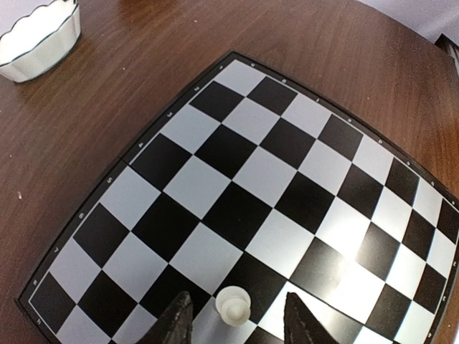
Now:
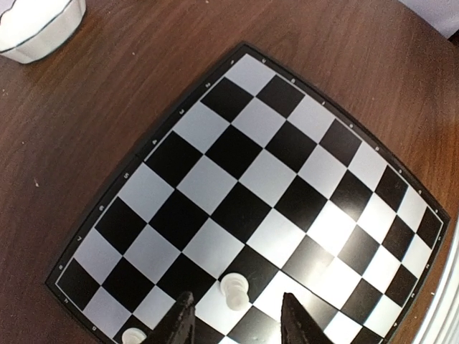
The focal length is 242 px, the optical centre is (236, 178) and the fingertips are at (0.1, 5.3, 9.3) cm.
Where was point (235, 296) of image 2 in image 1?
[234, 311]
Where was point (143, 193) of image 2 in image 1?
[127, 198]
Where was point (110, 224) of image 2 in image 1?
[89, 233]
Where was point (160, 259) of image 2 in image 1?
[144, 272]
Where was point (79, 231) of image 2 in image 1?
[57, 242]
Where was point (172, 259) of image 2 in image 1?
[158, 272]
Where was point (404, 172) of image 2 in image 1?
[413, 164]
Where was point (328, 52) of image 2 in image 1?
[318, 58]
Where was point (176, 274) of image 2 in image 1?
[163, 290]
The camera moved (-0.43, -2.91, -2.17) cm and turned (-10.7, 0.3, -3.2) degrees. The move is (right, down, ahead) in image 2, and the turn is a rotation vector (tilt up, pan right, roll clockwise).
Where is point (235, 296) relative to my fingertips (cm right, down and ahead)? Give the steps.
In image 1: (234, 311)
Lens distortion: noticeable, but triangulation still works here
With the camera's turn undone = (234, 311) rotated by (10.7, -0.3, 3.2) degrees = (227, 257)
Parallax in y = 257 - 296 = -39 px
Pixels from centre = 257 - 178 = 79 px
Depth = (focal length × move down - pixels from centre × move ahead) / parallax = (242 × (-2.91) - 79 × (-2.17)) / (-39) = (-704.22 - (-171.43)) / (-39) = -532.79 / (-39) = 13.7 cm
Right of the camera ≈ -0.1 cm
Down from the camera ≈ 7.2 cm
From the fingertips = (right, down, depth) - fingertips = (-0.1, 7.2, 13.7) - (0.1, 5.3, 9.3) = (-0.2, 1.9, 4.4) cm
Between the fingers? no
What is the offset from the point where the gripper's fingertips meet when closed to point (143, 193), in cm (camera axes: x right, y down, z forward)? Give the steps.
In image 1: (127, 198)
Lens distortion: small
With the camera's turn undone = (127, 198) rotated by (10.7, -0.3, 3.2) degrees = (125, 146)
Parallax in y = 146 - 193 = -47 px
Pixels from centre = 146 - 178 = -32 px
Depth = (focal length × move down - pixels from centre × move ahead) / parallax = (242 × (-2.91) - (-32) × (-2.17)) / (-47) = (-704.22 - 69.44) / (-47) = -773.66 / (-47) = 16.5 cm
Right of the camera ≈ -6.6 cm
Down from the camera ≈ 1.0 cm
From the fingertips = (right, down, depth) - fingertips = (-6.6, 1.0, 16.5) - (0.1, 5.3, 9.3) = (-6.7, -4.3, 7.2) cm
Between the fingers? no
